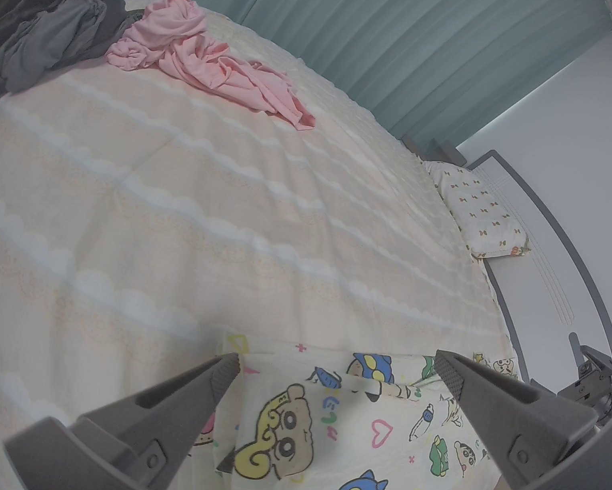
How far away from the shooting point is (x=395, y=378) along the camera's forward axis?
142 mm

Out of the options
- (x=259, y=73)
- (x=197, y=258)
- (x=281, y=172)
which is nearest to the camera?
(x=197, y=258)

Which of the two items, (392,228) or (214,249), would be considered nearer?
(214,249)

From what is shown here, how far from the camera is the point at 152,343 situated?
0.306 ft

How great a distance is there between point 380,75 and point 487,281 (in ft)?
4.238

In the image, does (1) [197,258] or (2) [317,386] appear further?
(1) [197,258]

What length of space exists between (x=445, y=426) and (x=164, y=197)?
355 millimetres

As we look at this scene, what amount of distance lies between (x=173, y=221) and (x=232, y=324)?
0.082m

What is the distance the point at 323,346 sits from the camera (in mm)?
145

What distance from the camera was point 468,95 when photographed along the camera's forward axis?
3.233 ft

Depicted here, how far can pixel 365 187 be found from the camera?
34.9cm

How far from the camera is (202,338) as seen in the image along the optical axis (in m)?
0.109

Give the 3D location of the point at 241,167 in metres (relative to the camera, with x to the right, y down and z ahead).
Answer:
(-0.066, -0.078, 0.202)

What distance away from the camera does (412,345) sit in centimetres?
20.3

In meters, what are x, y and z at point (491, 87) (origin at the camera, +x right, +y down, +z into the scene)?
(1.238, -1.137, 0.876)

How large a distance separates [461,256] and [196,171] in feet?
2.335

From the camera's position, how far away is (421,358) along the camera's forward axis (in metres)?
0.187

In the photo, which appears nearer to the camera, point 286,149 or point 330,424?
point 330,424

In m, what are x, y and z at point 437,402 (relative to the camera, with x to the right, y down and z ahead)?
(0.116, 0.146, 0.135)

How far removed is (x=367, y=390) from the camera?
0.114m

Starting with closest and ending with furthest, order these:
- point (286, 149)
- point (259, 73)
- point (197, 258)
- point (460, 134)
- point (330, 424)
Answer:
point (330, 424), point (197, 258), point (286, 149), point (259, 73), point (460, 134)

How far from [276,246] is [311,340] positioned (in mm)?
80

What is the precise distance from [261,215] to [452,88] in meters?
1.648
